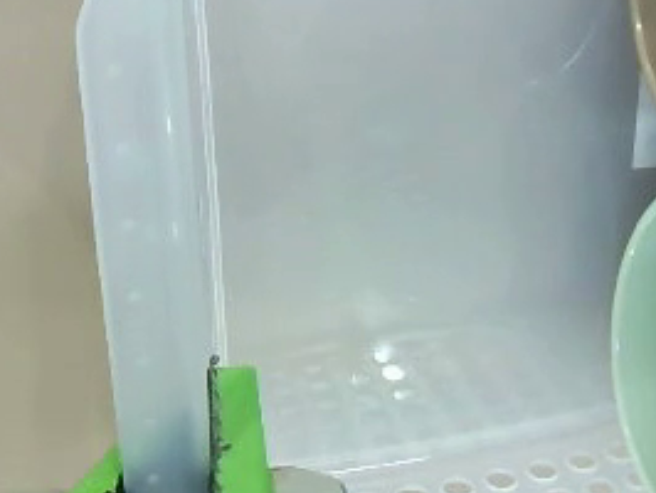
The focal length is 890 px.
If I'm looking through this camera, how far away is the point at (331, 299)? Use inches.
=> 9.9 inches
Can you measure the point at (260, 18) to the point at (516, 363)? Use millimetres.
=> 127 millimetres
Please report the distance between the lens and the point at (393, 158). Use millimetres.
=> 237 millimetres
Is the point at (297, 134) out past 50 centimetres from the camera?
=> no
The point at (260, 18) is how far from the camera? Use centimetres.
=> 21.8 centimetres
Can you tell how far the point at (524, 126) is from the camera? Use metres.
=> 0.239 metres
